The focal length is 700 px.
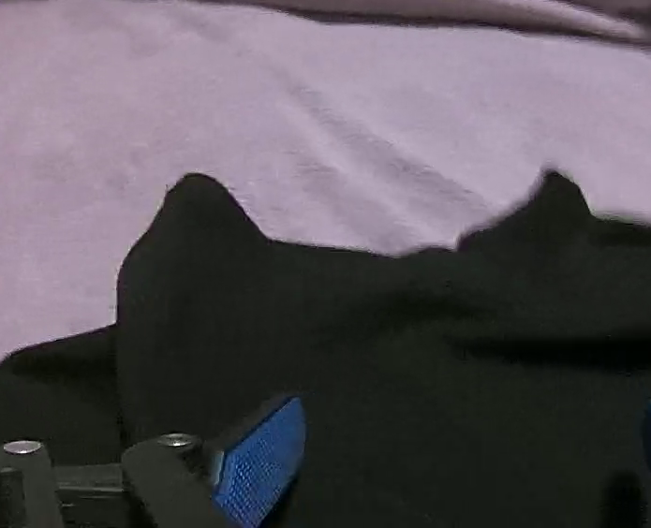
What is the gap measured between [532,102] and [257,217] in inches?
7.03

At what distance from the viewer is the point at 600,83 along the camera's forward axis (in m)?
0.39

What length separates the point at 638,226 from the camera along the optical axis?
0.24m

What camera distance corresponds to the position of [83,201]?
0.921 ft

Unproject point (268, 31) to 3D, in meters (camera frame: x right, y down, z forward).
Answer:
(-0.039, -0.142, 0.416)

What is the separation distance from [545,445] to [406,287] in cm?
6.4

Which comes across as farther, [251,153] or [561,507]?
[251,153]

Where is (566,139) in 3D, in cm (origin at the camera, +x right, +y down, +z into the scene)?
(12.1, -6.4, 33.6)

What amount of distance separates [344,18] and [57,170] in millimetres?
227

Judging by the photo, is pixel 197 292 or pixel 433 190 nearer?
pixel 197 292

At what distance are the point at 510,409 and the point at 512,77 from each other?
25.9 centimetres

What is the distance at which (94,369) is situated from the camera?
7.78 inches

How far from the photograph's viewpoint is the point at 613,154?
1.076 ft

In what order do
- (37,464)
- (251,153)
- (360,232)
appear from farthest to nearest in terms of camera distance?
(251,153) → (360,232) → (37,464)

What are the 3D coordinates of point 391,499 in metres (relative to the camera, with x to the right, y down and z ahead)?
(0.014, 0.056, 0.160)

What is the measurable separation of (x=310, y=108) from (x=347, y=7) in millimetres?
129

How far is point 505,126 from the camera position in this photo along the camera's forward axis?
1.121ft

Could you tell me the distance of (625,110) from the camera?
1.200 ft

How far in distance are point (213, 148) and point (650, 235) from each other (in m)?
0.19

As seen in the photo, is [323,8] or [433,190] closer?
[433,190]

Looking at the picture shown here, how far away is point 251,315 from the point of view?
0.20 metres

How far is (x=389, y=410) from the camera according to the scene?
180 mm

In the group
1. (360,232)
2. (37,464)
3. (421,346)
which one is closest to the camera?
(37,464)
